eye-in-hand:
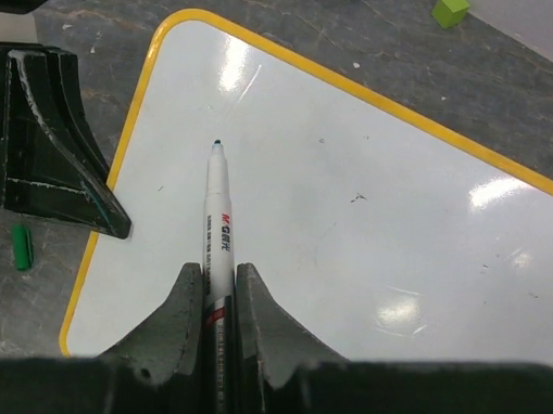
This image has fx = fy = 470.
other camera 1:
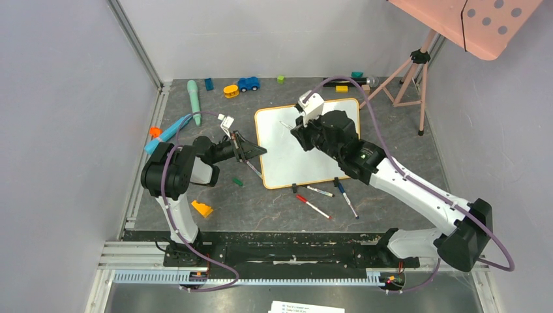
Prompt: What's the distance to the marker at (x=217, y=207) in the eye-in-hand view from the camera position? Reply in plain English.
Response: Depth: 155 mm.

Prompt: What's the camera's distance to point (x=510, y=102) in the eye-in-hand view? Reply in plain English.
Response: It's about 526 mm away.

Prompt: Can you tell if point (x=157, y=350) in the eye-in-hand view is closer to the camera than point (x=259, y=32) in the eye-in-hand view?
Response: yes

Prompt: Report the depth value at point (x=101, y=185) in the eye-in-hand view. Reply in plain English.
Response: Close to 275 mm.

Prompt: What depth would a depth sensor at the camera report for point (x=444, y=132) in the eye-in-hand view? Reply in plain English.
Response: Roughly 231 mm.

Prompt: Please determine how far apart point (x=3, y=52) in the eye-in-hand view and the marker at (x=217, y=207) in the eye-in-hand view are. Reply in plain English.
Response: ~178 mm

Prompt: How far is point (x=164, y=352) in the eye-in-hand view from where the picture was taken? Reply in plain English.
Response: About 78 mm.

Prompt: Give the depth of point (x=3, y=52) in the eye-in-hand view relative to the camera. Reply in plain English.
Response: The camera is 243 mm from point (x=3, y=52) in the eye-in-hand view.

